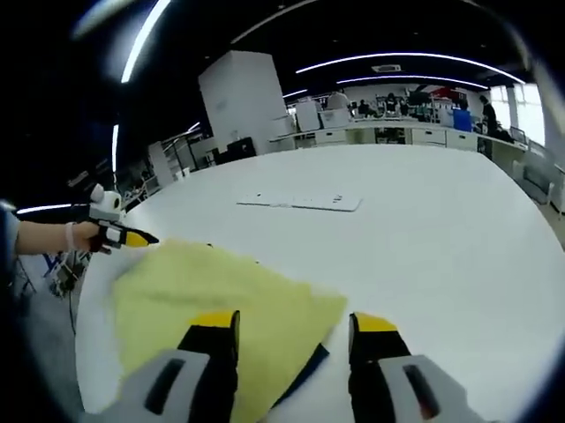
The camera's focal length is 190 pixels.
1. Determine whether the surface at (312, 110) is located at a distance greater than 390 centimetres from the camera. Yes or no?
No.
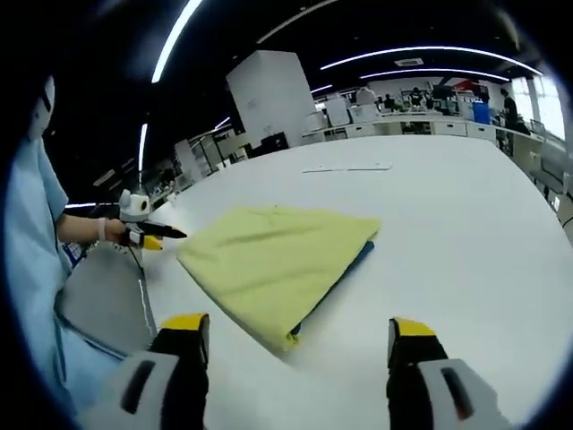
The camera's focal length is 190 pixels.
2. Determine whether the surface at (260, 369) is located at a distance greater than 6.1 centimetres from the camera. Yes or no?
Yes.
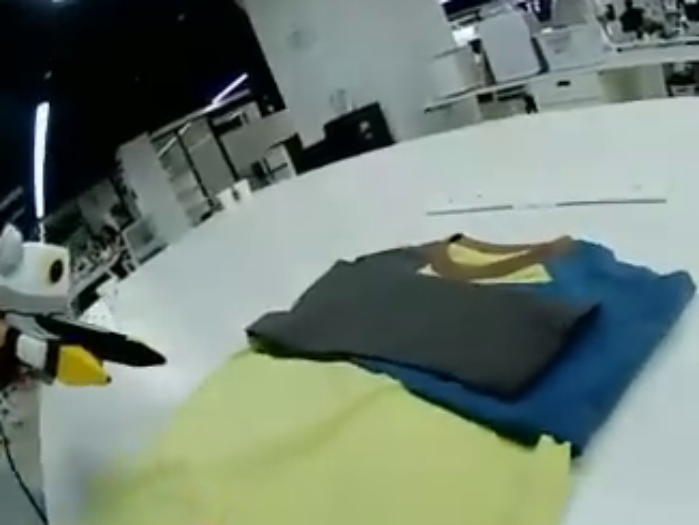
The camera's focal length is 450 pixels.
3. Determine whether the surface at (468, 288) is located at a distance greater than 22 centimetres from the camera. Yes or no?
Yes.
